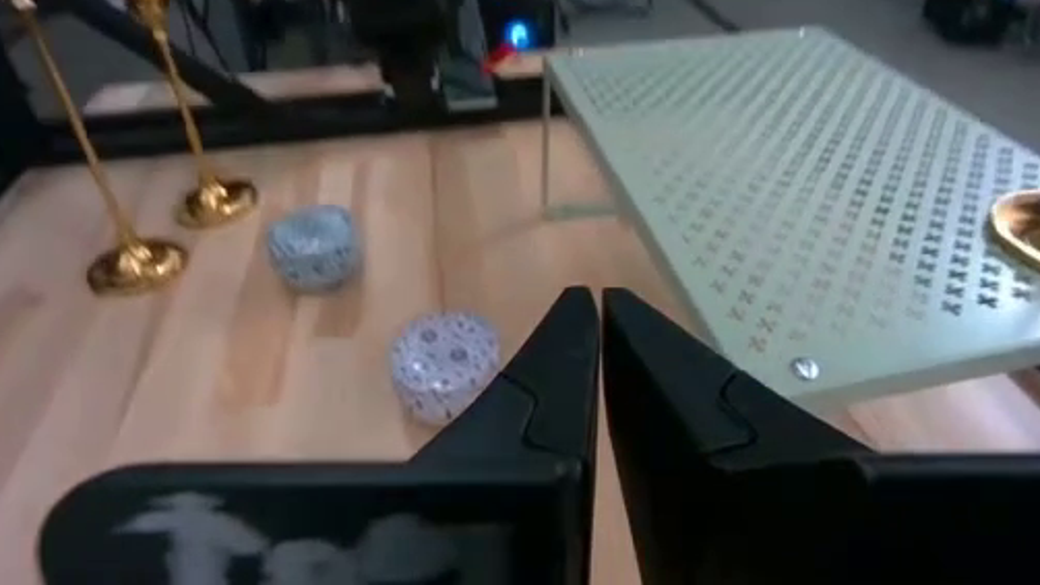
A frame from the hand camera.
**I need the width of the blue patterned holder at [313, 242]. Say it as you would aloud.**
Fifty-nine millimetres

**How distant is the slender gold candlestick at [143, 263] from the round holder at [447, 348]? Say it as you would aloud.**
Two hundred seventy millimetres

